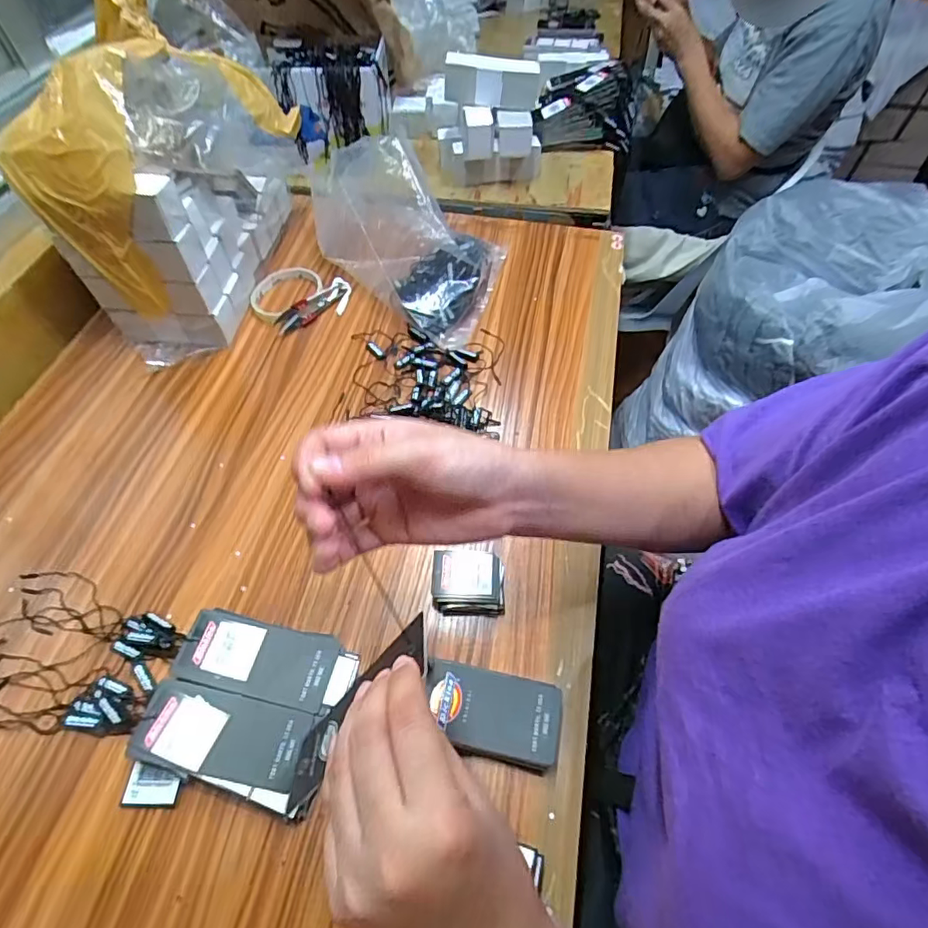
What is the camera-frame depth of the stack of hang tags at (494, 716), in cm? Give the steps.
Edge pixels: (429, 701), (560, 731)
Physical span across the view ≈ 9.6 cm
Span in the image = √((560 - 429)² + (731 - 701)²) = 134 px
Focal length ≈ 530 px
Depth = focal length · physical span / span in the image = 530 · 9.6 / 134 = 38.0 cm
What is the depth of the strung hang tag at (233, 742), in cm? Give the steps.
Edge pixels: (141, 718), (296, 763)
Physical span across the view ≈ 11.0 cm
Span in the image = √((296 - 141)² + (763 - 718)²) = 161 px
Depth = focal length · physical span / span in the image = 530 · 11.0 / 161 = 36.2 cm
